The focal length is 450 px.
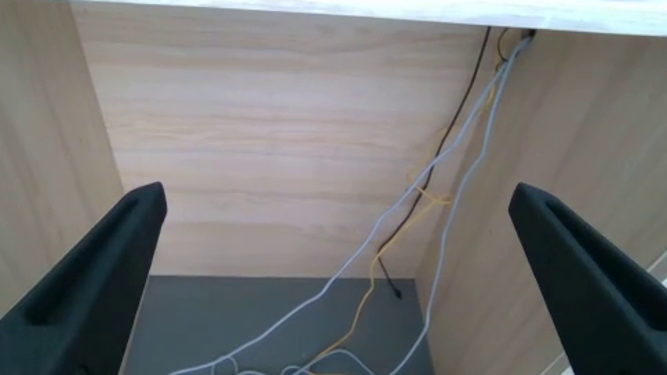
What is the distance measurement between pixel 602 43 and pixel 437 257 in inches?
24.40

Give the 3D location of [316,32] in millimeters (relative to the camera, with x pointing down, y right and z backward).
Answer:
(-260, -30, -812)

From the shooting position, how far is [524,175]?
797 millimetres

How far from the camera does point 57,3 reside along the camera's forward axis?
0.715 m

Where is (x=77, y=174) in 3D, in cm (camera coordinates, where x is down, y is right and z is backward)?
(-2.1, -42.8, -76.1)

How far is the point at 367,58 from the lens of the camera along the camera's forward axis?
0.852 m

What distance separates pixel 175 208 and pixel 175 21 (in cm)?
45.2

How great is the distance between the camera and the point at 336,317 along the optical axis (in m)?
1.193

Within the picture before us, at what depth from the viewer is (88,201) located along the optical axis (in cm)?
80.9

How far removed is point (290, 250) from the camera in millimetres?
1189

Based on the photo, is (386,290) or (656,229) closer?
(656,229)

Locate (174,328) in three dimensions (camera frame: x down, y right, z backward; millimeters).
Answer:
(355, -396, -1120)

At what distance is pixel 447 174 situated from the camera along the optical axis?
1050 mm

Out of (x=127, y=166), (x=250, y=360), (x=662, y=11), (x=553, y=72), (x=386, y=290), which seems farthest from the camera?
(x=386, y=290)

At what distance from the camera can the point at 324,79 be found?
0.872 metres

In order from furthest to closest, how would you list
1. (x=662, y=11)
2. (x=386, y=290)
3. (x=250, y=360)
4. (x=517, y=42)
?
1. (x=386, y=290)
2. (x=250, y=360)
3. (x=517, y=42)
4. (x=662, y=11)

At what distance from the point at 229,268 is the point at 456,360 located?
0.608 m

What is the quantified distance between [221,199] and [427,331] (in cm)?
61.7

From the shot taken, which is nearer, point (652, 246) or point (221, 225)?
point (652, 246)

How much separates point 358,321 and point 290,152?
1.639ft

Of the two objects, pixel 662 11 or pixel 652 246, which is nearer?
pixel 662 11

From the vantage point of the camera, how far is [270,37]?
31.85 inches

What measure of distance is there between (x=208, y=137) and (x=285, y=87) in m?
0.191
